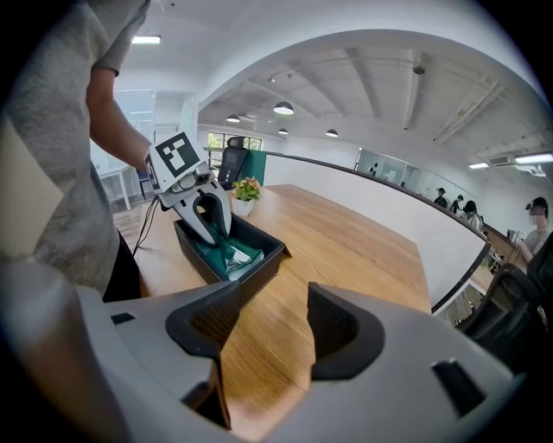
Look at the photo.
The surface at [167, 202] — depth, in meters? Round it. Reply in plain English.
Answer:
The surface at [167, 202] sits 0.17m from the camera.
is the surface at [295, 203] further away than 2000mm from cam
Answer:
No.
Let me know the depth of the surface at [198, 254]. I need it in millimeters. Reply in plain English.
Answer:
Measured from the camera, the surface at [198, 254] is 189mm away.
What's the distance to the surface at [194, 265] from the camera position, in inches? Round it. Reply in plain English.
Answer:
The depth of the surface at [194, 265] is 9in.
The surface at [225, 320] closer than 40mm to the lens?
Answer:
No.
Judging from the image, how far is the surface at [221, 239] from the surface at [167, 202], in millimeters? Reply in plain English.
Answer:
Taking depth into account, the surface at [221, 239] and the surface at [167, 202] are 114mm apart.
